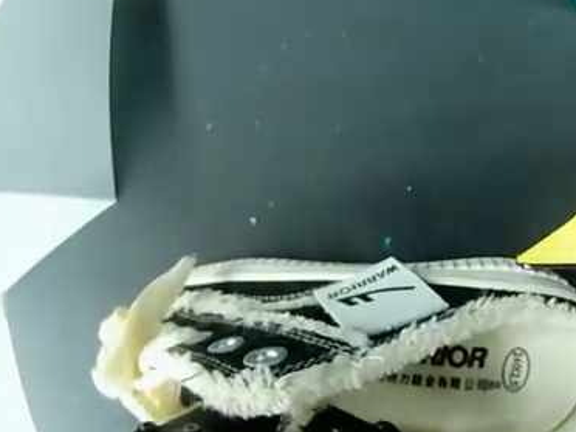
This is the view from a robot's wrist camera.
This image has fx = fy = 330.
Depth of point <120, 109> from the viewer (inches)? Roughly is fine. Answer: 10
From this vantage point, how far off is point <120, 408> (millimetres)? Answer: 230
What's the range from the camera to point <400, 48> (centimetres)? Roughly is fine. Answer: 16
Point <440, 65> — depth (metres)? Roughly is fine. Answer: 0.15
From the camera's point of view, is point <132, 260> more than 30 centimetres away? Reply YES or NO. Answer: NO.
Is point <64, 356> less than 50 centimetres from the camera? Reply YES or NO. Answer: YES.
